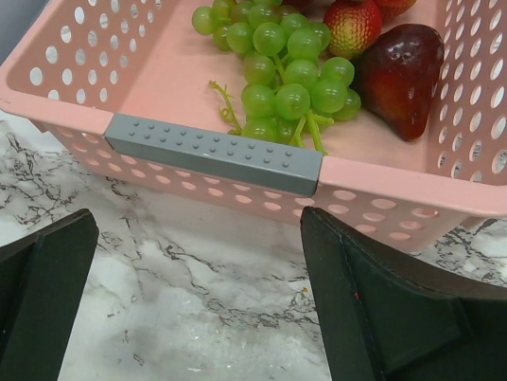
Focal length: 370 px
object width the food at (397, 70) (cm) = 4.2
